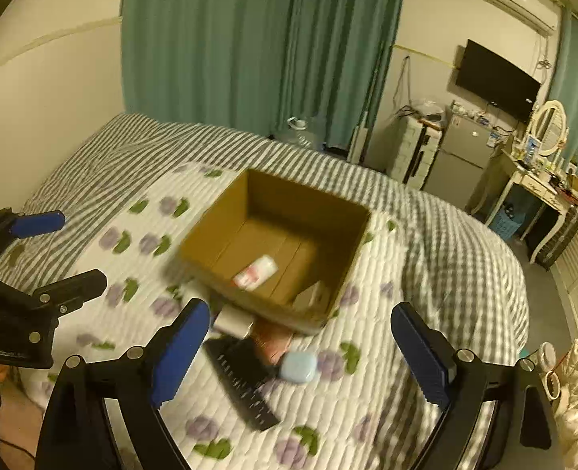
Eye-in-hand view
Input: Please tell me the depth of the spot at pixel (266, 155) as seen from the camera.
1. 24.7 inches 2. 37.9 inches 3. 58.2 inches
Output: 1.
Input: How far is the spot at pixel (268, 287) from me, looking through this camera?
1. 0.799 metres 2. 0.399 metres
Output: 2.
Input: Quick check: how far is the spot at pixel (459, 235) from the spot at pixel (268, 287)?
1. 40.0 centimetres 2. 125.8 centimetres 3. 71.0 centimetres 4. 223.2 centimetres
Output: 1.
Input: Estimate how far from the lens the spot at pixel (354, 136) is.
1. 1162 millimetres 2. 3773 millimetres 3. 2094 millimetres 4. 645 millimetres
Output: 3.
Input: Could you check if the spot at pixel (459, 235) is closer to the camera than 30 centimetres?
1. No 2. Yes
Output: 1.
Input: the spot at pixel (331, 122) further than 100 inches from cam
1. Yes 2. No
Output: 2.
